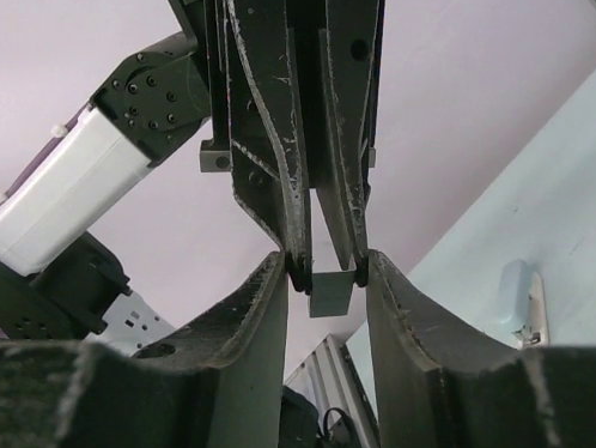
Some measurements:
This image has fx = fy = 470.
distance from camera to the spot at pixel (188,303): 0.77 metres
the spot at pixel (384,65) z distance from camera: 0.69 metres
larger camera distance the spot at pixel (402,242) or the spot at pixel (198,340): the spot at pixel (402,242)
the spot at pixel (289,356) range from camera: 0.82 metres
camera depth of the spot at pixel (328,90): 0.16 metres
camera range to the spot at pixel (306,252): 0.14 metres
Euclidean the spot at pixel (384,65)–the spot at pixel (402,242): 0.28 metres
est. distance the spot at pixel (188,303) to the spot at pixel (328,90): 0.67 metres
